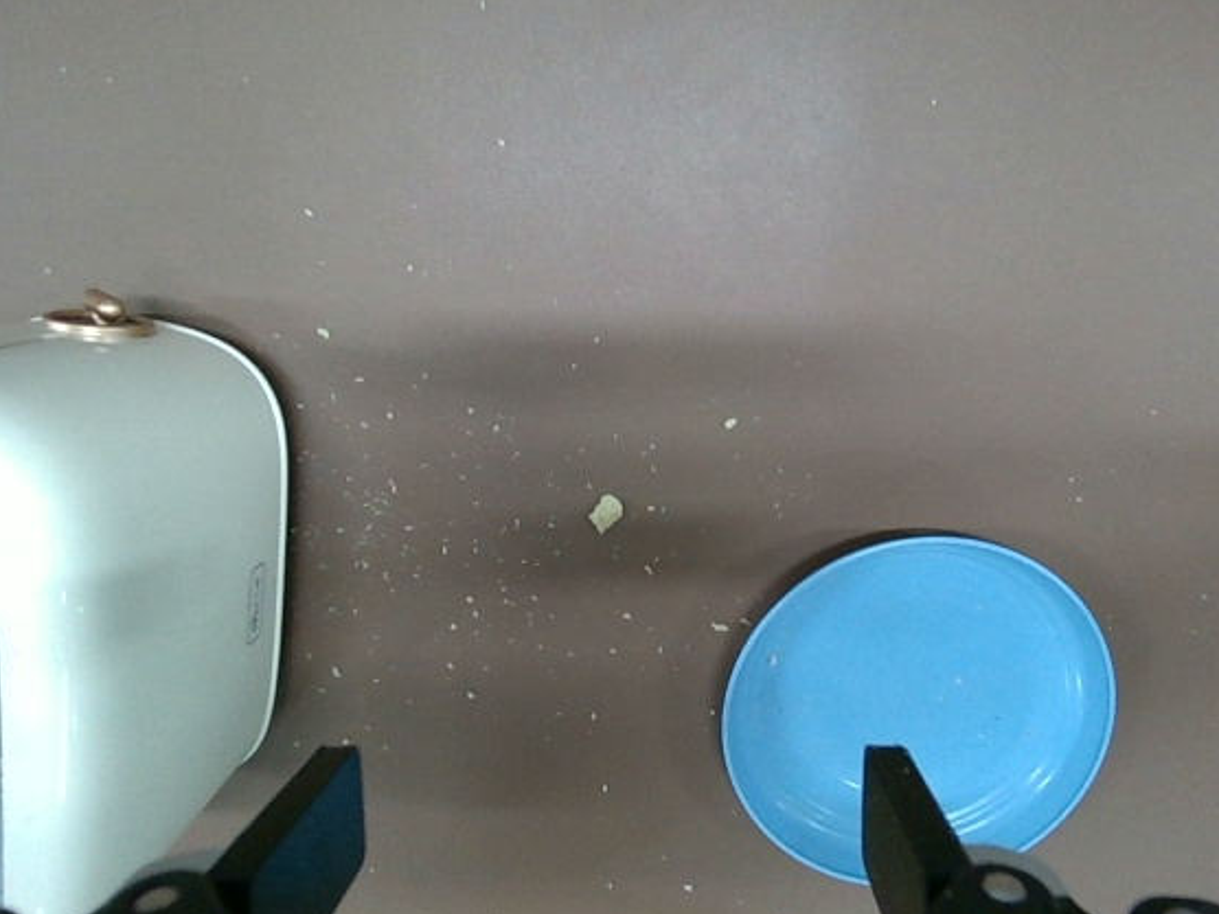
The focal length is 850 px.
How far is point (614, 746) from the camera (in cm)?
45.1
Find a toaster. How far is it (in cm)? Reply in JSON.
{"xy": [123, 439], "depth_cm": 28.7}
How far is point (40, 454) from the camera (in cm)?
25.4
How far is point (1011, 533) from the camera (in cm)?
42.6
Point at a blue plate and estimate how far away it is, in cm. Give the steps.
Position in the image: (941, 647)
Edges: (724, 743), (1110, 663)
Apparent size = √((1110 − 724)² + (743 − 663)²) = 394 px
True size ≈ 19.7 cm
Depth = focal length × true size / apparent size = 850 × 19.7 / 394 = 42.5 cm
